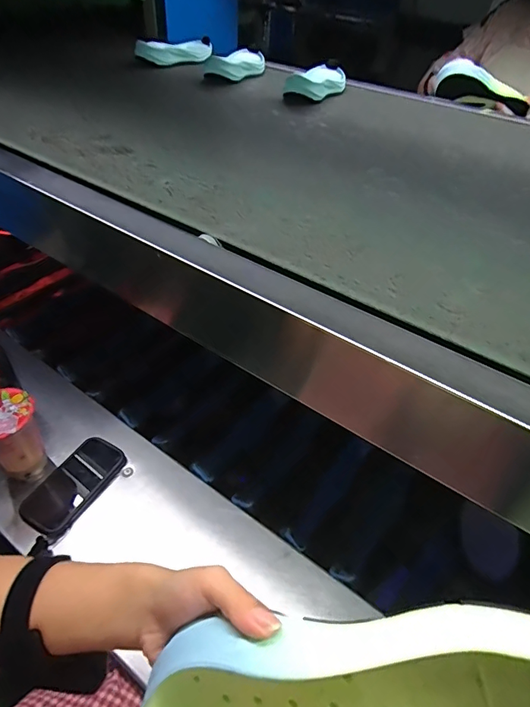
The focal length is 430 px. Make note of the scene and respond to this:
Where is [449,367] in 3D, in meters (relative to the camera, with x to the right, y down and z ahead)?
(0.132, 0.010, 0.308)

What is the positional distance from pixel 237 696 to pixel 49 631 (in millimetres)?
138

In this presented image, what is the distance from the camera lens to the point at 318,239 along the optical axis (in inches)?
17.35

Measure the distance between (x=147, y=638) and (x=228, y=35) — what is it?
5.444 feet

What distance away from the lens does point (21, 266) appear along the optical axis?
4.015 ft

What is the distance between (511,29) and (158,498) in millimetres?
1418

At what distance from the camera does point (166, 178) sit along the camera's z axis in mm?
521

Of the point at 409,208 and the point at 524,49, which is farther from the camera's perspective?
the point at 524,49

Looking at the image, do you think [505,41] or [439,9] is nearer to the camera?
[505,41]

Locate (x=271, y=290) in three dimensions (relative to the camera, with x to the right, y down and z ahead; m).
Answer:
(0.005, -0.055, 0.376)

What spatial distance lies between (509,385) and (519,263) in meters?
0.205

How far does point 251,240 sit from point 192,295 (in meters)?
0.346

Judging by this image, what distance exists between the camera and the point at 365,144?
0.667 metres

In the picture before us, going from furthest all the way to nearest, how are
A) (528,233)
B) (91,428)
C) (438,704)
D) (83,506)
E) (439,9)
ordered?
(439,9), (91,428), (83,506), (528,233), (438,704)

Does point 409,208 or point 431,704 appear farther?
point 409,208

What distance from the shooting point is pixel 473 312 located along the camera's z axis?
369mm

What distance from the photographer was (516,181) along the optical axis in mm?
580

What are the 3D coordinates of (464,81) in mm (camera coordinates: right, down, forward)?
(423, -577, 915)

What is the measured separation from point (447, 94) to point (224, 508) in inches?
37.64

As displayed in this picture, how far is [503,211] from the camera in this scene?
0.522m

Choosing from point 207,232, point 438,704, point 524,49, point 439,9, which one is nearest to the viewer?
point 438,704

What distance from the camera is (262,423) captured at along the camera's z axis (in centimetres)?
80.9

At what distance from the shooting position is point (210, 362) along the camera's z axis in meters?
0.880
